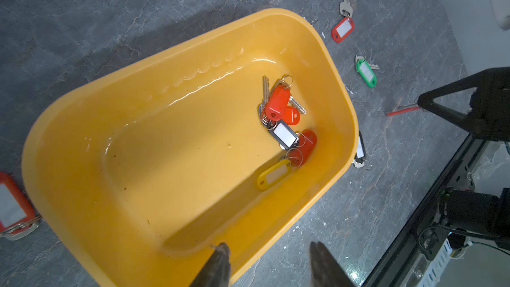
The picture puts the keys at pixel (278, 103) at a depth of 22.8 cm.
To be in line with the yellow-tagged key at pixel (274, 174), the fingertips should slide 0.5 cm right.
Counting only the direction the gripper points, the yellow-tagged key at pixel (274, 174) is ahead of the jaw tips by 12.4 cm.
Compared with the jaws, the storage box at pixel (73, 148) is off to the left.
